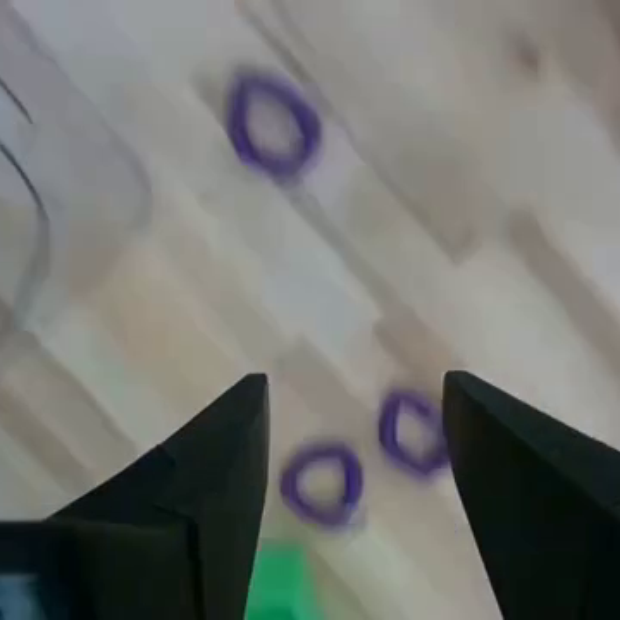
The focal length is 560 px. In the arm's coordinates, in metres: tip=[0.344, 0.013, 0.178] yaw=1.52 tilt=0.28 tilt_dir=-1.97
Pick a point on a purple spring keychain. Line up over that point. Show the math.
Purple spring keychain: pixel (407, 403)
Spot straight below the gripper: (431, 254)
Error right in the picture ≈ -0.009 m
Error up in the picture ≈ -0.084 m
Picture right, in the arm's axes = (cos(yaw), sin(yaw)) = (cos(1.52), sin(1.52)) = (0.051, 0.999)
Picture up, in the arm's axes = (-sin(yaw), cos(yaw)) = (-0.999, 0.051)
Move = error right × picture right + error up × picture up = -0.009 × (0.051, 0.999) + (-0.084) × (-0.999, 0.051) = (0.083, -0.013) m
Goal = tip + move = (0.344, 0.013) + (0.083, -0.013) = (0.427, 0.000) m
Length of the move = √(0.083² + (-0.013)²) = 0.084 m
Already lined up (within 0.02 m)? 0.084 ≥ 0.02, so no
